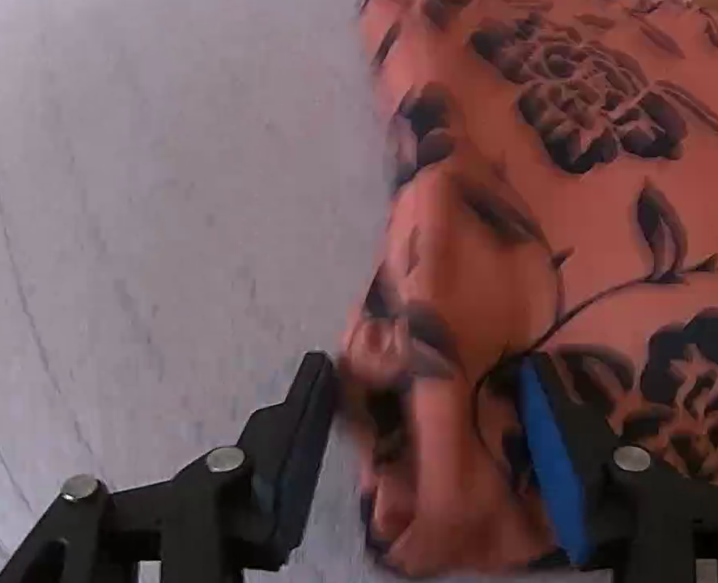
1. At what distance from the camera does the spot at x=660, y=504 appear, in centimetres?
6.3 cm
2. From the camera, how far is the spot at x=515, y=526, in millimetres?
99 mm
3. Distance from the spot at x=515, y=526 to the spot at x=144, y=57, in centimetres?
23.9 cm
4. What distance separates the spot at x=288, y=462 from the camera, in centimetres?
8.5 cm
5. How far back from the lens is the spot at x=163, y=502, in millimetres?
76 mm
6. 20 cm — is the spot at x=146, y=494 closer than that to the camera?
Yes
